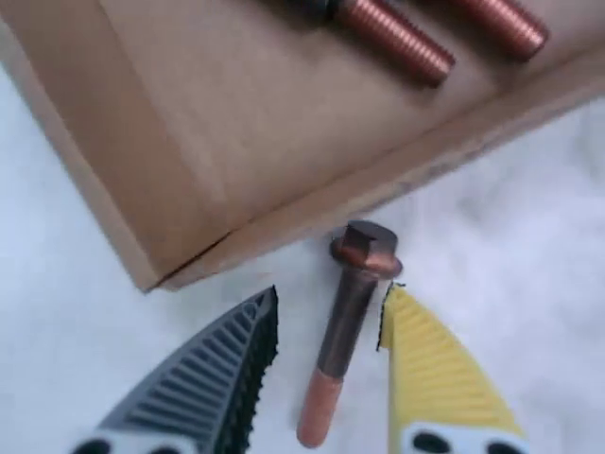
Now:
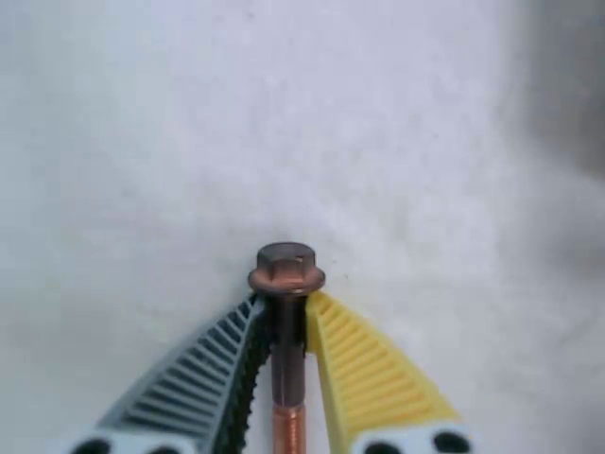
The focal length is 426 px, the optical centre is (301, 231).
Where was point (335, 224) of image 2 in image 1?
[36, 351]
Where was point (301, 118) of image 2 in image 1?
out of view
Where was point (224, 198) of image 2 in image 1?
out of view
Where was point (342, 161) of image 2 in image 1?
[14, 300]
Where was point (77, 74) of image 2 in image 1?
out of view
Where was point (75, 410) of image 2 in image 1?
out of view
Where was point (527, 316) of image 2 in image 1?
hidden
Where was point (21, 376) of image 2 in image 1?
out of view
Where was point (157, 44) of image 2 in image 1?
out of view
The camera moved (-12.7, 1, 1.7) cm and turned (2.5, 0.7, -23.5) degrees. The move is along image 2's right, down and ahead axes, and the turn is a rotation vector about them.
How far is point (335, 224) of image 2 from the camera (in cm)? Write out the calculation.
Same point in image 1: (36, 351)
Lens distortion: small
Corrected for the turn = (36, 351) rotated by (-2.5, -0.7, 23.5) degrees = (-3, 253)
Disparity in x = -3 − 335 = -338 px
Pixels from centre = -3 − 301 = -304 px
Depth = (focal length × move right − pixels from centre × move ahead) ÷ disparity = (426 × (-12.7) − (-304) × 1.7) ÷ (-338) = (-5410.2 − (-516.8)) ÷ (-338) = -4893.4 ÷ (-338) = 14.5 cm
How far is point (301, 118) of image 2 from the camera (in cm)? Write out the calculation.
Same point in image 1: out of view, so can't triangulate
Depth ≈ 14.2 cm
